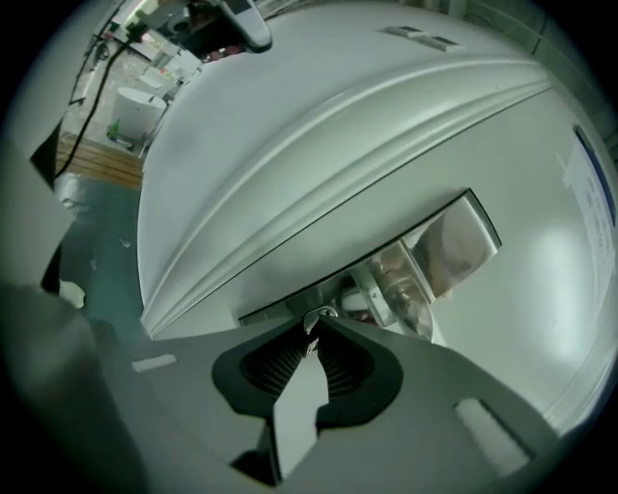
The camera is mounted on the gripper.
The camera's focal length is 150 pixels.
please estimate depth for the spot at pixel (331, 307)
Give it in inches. 5 inches.
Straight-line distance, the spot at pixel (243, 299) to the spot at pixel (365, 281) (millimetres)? 163 millimetres.
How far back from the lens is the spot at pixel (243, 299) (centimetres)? 19 centimetres.
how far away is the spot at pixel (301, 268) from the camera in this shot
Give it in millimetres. 155 millimetres.
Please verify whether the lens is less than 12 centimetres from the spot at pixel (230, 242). Nope.
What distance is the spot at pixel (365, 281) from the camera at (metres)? 0.12 metres.
